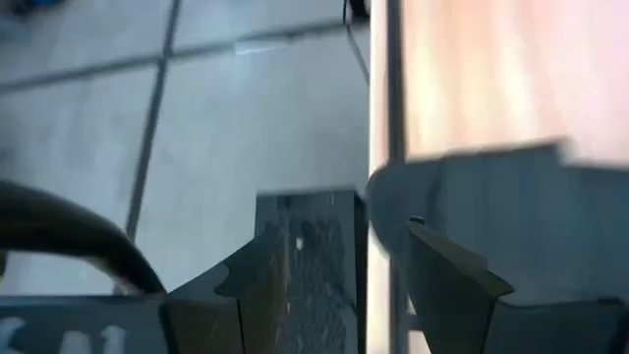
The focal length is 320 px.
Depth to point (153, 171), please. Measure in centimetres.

about 169 centimeters

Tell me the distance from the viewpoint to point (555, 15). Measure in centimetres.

about 40 centimeters

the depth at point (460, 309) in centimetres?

about 7 centimeters

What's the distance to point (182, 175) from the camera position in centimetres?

about 162 centimeters

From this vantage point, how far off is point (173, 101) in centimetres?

about 178 centimeters

